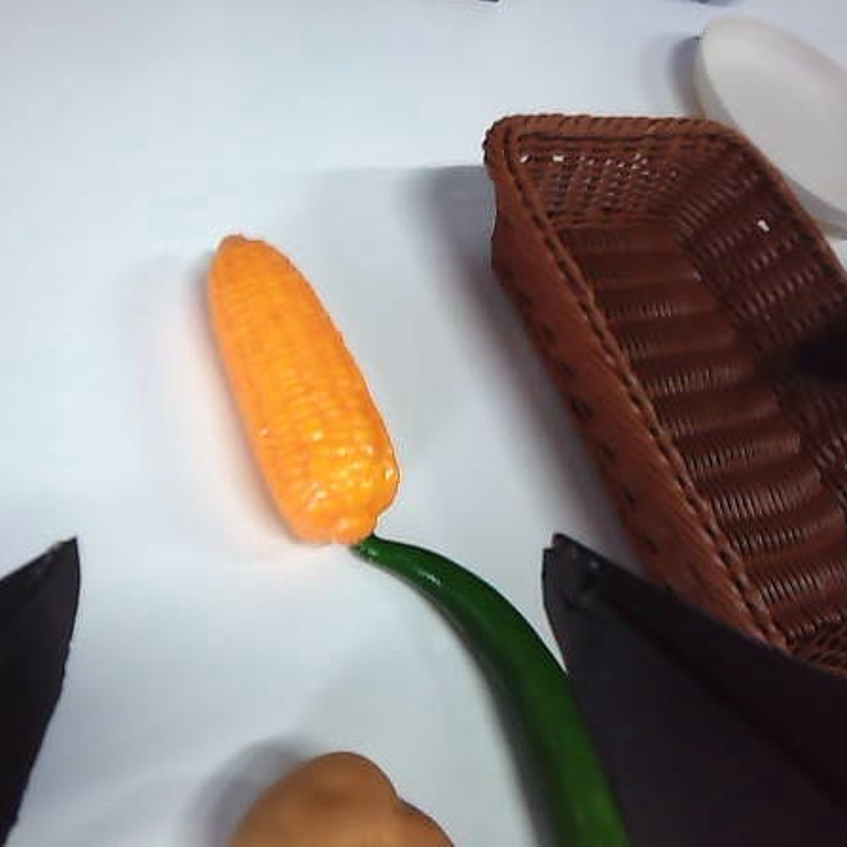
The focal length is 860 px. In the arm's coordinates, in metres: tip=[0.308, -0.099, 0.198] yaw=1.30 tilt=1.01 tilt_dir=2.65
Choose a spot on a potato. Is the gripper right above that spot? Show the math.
Potato: at (338, 813)
Going straight down, the gripper lands at: (123, 790)
Error right in the picture ~ 0.049 m
Error up in the picture ~ -0.013 m
Picture right, in the arm's axes = (cos(yaw), sin(yaw)) = (cos(1.30), sin(1.30)) = (0.267, 0.964)
Picture up, in the arm's axes = (-sin(yaw), cos(yaw)) = (-0.964, 0.267)
Move = error right * picture right + error up * picture up = 0.049 * (0.267, 0.964) + (-0.013) * (-0.964, 0.267) = (0.026, 0.044) m
New position = tip + move = (0.308, -0.099) + (0.026, 0.044) = (0.334, -0.055) m
Length of the move = sqrt(0.026**2 + 0.044**2) = 0.051 m
Lined up (within 0.02 m)? 0.051 >= 0.02, so no
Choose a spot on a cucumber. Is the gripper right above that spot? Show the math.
Cucumber: at (512, 681)
Going straight down, the gripper lands at: (123, 790)
Error right in the picture ~ 0.129 m
Error up in the picture ~ 0.039 m
Picture right, in the arm's axes = (cos(yaw), sin(yaw)) = (cos(1.30), sin(1.30)) = (0.267, 0.964)
Picture up, in the arm's axes = (-sin(yaw), cos(yaw)) = (-0.964, 0.267)
Move = error right * picture right + error up * picture up = 0.129 * (0.267, 0.964) + 0.039 * (-0.964, 0.267) = (-0.003, 0.135) m
New position = tip + move = (0.308, -0.099) + (-0.003, 0.135) = (0.305, 0.036) m
Length of the move = sqrt((-0.003)**2 + 0.135**2) = 0.135 m
Lined up (within 0.02 m)? 0.135 >= 0.02, so no
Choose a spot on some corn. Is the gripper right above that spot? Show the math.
Corn: at (300, 393)
Going straight down, the gripper lands at: (123, 790)
Error right in the picture ~ 0.038 m
Error up in the picture ~ 0.124 m
Picture right, in the arm's axes = (cos(yaw), sin(yaw)) = (cos(1.30), sin(1.30)) = (0.267, 0.964)
Picture up, in the arm's axes = (-sin(yaw), cos(yaw)) = (-0.964, 0.267)
Move = error right * picture right + error up * picture up = 0.038 * (0.267, 0.964) + 0.124 * (-0.964, 0.267) = (-0.109, 0.070) m
New position = tip + move = (0.308, -0.099) + (-0.109, 0.070) = (0.199, -0.029) m
Length of the move = sqrt((-0.109)**2 + 0.070**2) = 0.130 m
Lined up (within 0.02 m)? 0.130 >= 0.02, so no
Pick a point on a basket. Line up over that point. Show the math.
Basket: at (679, 336)
Going straight down, the gripper lands at: (123, 790)
Error right in the picture ~ 0.250 m
Error up in the picture ~ 0.225 m
Picture right, in the arm's axes = (cos(yaw), sin(yaw)) = (cos(1.30), sin(1.30)) = (0.267, 0.964)
Picture up, in the arm's axes = (-sin(yaw), cos(yaw)) = (-0.964, 0.267)
Move = error right * picture right + error up * picture up = 0.250 * (0.267, 0.964) + 0.225 * (-0.964, 0.267) = (-0.150, 0.301) m
New position = tip + move = (0.308, -0.099) + (-0.150, 0.301) = (0.158, 0.202) m
Length of the move = sqrt((-0.150)**2 + 0.301**2) = 0.336 m
Lined up to begin with (within 0.02 m)? 0.336 >= 0.02, so no
